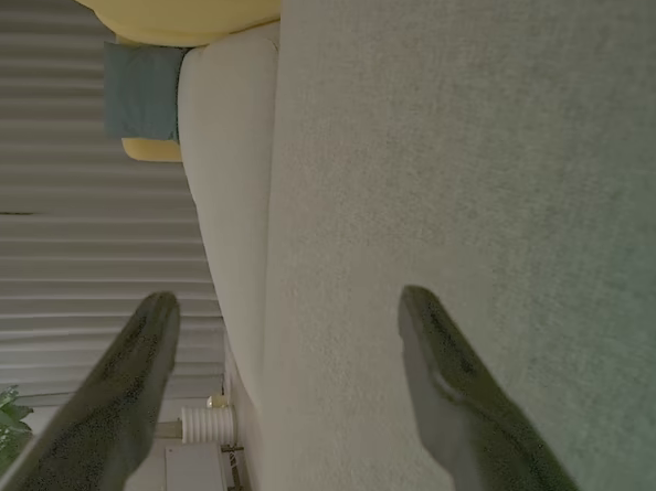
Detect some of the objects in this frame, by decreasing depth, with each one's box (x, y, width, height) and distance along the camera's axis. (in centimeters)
white ribbed pot: [181, 406, 55, 40]; 366.2 cm
yellow cushion: [123, 138, 59, 24]; 292.0 cm
teal pillow: [105, 43, 83, 98]; 270.0 cm

